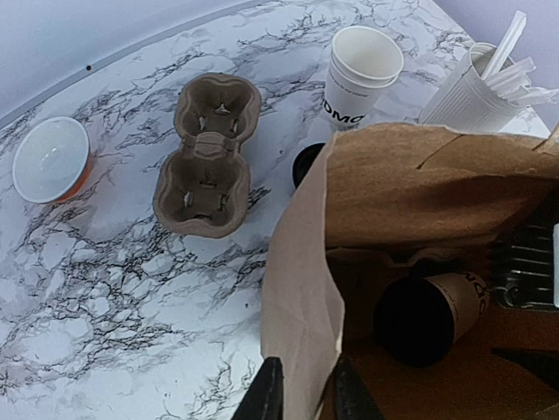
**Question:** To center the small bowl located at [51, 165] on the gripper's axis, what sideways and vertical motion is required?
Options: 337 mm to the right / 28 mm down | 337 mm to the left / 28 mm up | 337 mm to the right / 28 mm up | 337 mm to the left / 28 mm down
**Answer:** 337 mm to the left / 28 mm down

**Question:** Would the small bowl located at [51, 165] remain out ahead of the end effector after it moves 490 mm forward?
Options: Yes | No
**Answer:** No

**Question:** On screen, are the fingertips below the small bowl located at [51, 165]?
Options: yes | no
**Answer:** yes

